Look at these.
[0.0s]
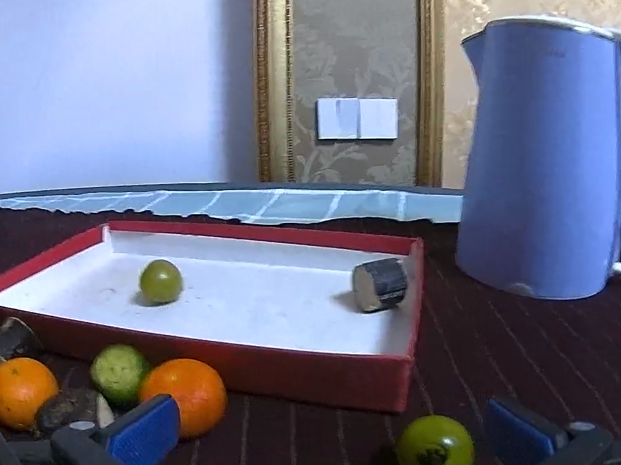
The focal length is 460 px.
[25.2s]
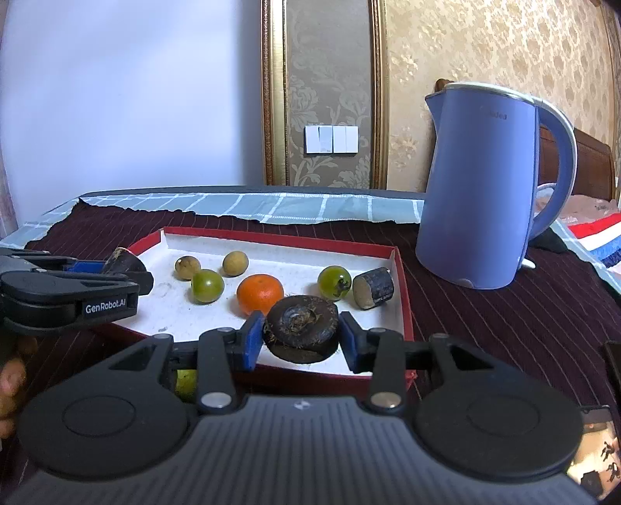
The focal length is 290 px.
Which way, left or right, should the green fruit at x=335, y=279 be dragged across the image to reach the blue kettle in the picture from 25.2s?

Right

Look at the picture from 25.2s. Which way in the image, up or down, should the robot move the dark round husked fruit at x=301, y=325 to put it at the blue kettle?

Up

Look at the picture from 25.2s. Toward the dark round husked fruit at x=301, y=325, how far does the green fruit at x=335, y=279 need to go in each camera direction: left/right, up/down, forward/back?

Left 3.1 cm / down 0.5 cm / back 14.2 cm

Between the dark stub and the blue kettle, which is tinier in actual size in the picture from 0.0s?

The dark stub

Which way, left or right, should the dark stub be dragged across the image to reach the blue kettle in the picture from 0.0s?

Right

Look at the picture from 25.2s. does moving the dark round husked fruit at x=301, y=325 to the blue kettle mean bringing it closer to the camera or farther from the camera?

Farther

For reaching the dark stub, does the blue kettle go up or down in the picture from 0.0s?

Down

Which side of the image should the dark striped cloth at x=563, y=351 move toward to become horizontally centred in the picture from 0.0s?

Left

